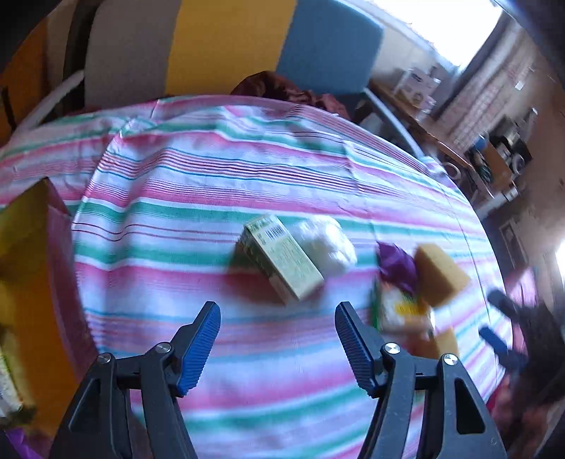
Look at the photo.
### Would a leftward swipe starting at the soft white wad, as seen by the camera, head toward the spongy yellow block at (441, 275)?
no

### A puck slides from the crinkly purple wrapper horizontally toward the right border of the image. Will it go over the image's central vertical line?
no

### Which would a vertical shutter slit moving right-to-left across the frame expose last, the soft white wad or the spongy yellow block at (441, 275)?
the soft white wad

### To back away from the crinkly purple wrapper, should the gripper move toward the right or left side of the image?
left

